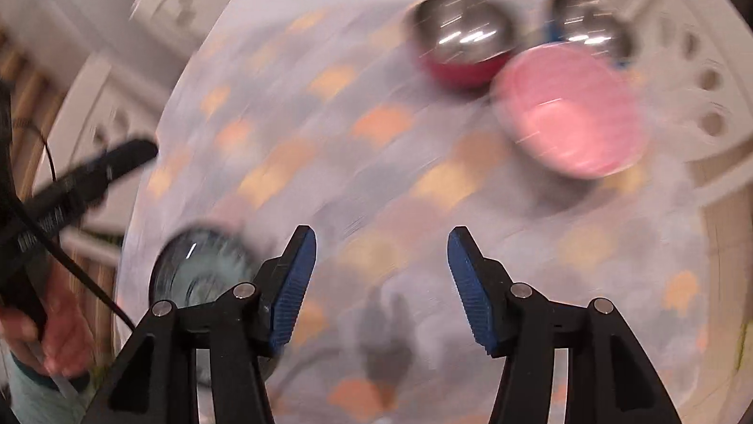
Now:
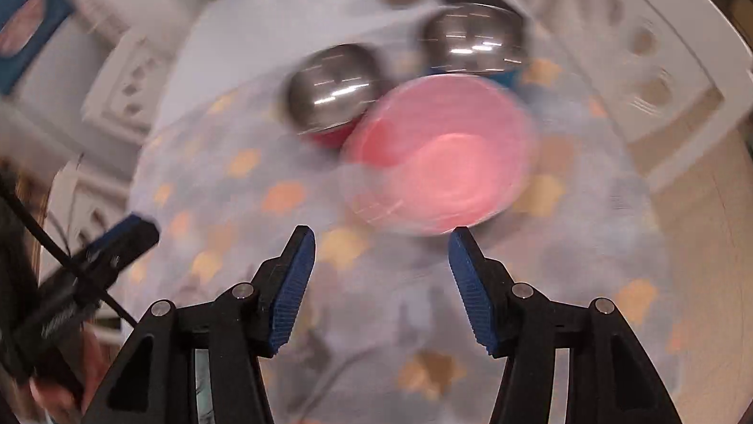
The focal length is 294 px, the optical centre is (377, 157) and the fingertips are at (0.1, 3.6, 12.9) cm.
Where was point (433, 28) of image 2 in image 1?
[558, 7]
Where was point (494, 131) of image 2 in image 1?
[609, 111]
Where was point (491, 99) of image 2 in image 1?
[611, 82]
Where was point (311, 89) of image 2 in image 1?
[436, 26]
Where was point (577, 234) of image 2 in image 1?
[650, 219]
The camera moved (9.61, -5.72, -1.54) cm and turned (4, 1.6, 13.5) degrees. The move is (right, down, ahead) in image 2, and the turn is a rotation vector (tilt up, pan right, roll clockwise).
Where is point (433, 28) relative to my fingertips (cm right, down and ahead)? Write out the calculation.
Same point in image 1: (558, 7)
Lens distortion: too large to triangulate
Depth ≈ 29.5 cm
Right of the camera ≈ 6.1 cm
Down from the camera ≈ -14.1 cm
Offset = (right, down, depth) - fingertips = (6.1, -14.1, 29.5) - (0.1, 3.6, 12.9) = (6.0, -17.7, 16.6) cm
Between the fingers? no
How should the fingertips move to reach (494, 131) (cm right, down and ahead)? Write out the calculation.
Same point in image 1: (609, 111)
Lens distortion: too large to triangulate
Depth ≈ 25.5 cm
Right of the camera ≈ 10.8 cm
Down from the camera ≈ -2.4 cm
Offset = (right, down, depth) - fingertips = (10.8, -2.4, 25.5) - (0.1, 3.6, 12.9) = (10.7, -6.0, 12.6) cm
Between the fingers? no
